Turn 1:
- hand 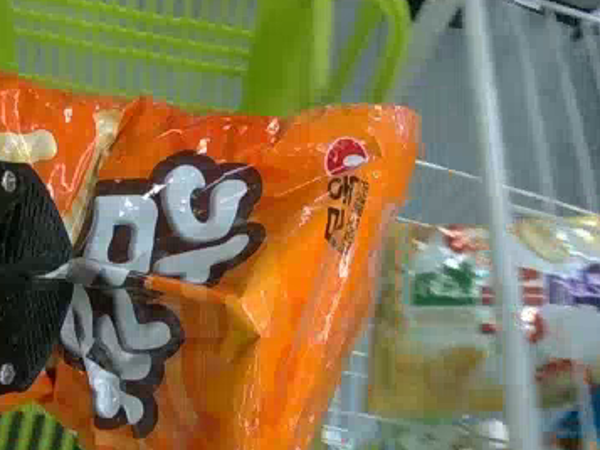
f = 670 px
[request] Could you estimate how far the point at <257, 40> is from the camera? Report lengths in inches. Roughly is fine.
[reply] 19
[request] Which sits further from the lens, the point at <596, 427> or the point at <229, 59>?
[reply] point at <229, 59>
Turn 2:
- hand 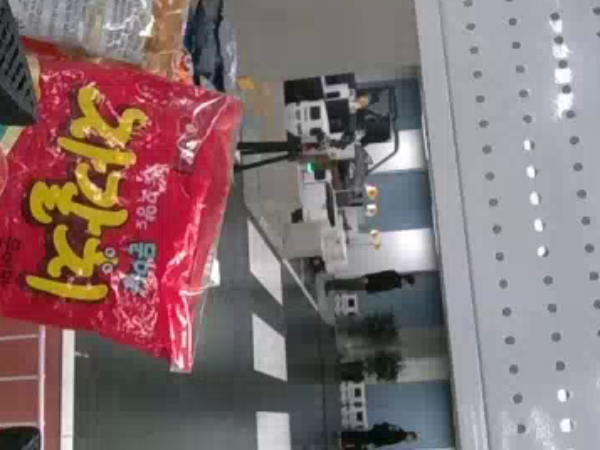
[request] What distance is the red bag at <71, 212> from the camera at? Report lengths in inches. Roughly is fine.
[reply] 15
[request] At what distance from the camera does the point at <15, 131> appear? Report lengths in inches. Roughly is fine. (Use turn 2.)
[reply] 15
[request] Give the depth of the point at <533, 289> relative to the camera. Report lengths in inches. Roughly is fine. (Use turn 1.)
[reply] 20
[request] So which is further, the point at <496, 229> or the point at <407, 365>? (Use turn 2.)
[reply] point at <407, 365>
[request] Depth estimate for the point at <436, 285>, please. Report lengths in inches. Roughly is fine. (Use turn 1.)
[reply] 21
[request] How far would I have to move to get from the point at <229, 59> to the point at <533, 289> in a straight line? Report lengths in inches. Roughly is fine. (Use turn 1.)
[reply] 11
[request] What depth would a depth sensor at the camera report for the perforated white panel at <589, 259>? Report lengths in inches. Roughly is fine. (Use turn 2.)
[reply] 15
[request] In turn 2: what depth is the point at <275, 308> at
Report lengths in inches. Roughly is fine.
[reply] 239
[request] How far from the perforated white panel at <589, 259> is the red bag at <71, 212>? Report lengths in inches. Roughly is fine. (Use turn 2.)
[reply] 11
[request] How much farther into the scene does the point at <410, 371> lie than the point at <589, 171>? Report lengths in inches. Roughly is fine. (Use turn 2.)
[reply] 299
